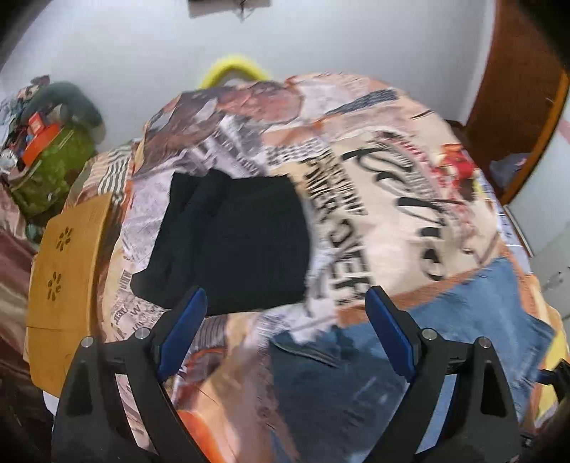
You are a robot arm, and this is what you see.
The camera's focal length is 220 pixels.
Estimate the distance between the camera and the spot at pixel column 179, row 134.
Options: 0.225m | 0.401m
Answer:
0.401m
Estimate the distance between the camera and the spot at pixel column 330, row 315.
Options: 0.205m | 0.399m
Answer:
0.205m
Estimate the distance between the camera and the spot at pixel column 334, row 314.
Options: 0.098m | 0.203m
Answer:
0.203m
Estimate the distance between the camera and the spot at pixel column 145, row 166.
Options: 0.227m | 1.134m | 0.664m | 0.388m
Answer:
0.388m
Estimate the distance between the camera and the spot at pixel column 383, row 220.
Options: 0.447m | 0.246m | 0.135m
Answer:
0.246m
